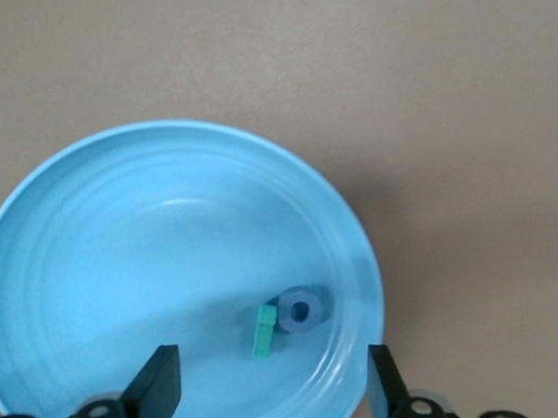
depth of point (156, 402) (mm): 132
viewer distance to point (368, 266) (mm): 202
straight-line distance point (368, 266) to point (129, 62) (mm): 155
